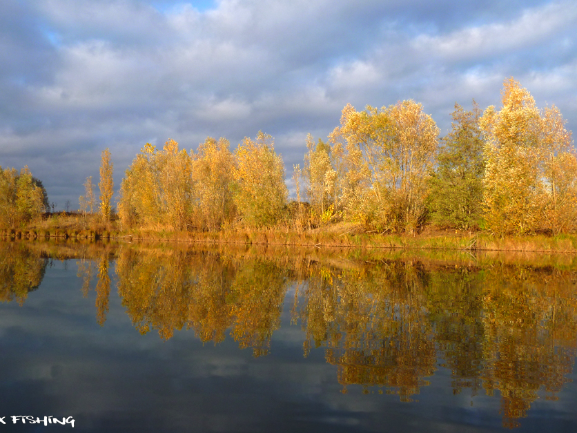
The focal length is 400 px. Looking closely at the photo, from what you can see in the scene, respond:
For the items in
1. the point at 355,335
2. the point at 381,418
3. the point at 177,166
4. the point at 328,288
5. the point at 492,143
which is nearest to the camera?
the point at 381,418

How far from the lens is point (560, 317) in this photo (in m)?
8.67

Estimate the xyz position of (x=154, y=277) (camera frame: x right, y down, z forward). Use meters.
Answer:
(-4.67, 2.15, 14.02)

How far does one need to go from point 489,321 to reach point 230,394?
5841 millimetres

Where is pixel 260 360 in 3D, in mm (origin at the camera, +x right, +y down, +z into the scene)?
(-410, 2104, 5889)

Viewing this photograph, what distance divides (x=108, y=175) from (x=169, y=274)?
146 feet

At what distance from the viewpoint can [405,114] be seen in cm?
3257

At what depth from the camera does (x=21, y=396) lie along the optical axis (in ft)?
14.9

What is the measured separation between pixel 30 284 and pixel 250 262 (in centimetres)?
1017

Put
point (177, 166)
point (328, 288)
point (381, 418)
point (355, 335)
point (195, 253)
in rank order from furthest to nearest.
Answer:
point (177, 166)
point (195, 253)
point (328, 288)
point (355, 335)
point (381, 418)

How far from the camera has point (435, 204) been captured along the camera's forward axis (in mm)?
33575

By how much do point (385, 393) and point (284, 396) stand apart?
3.87ft

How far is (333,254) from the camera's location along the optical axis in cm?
2742

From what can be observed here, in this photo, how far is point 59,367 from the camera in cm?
550

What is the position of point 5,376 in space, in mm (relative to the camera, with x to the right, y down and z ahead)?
(-3576, 2026, 5073)

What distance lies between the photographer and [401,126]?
33.3 metres

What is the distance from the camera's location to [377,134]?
111ft

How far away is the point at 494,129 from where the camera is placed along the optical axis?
30650 mm

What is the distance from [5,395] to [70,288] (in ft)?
27.5

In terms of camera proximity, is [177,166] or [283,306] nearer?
[283,306]

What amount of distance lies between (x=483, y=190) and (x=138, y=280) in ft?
90.4

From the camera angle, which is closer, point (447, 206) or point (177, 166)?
point (447, 206)
